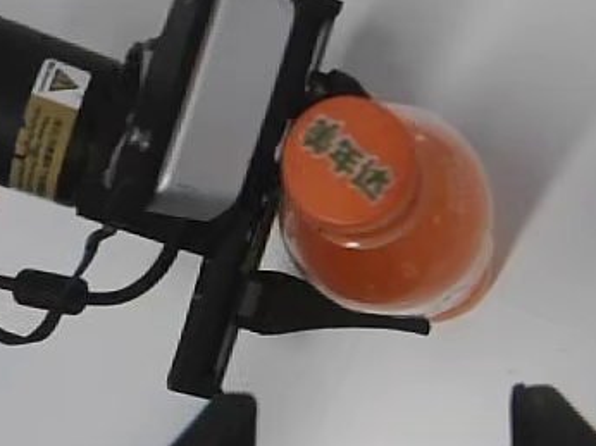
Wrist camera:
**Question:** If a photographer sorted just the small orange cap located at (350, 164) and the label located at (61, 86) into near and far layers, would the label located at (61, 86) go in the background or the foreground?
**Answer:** The background.

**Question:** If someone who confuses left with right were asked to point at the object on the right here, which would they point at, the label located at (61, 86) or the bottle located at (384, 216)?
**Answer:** The label.

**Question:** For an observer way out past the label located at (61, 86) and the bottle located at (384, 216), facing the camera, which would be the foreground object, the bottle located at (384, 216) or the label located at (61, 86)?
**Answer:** The label.

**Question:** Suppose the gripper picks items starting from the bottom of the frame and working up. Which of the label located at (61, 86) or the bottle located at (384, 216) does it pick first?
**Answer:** The bottle.

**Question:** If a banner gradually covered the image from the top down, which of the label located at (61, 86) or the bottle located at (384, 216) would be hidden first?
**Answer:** The label.

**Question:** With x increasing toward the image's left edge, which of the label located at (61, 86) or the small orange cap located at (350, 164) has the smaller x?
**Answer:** The small orange cap.

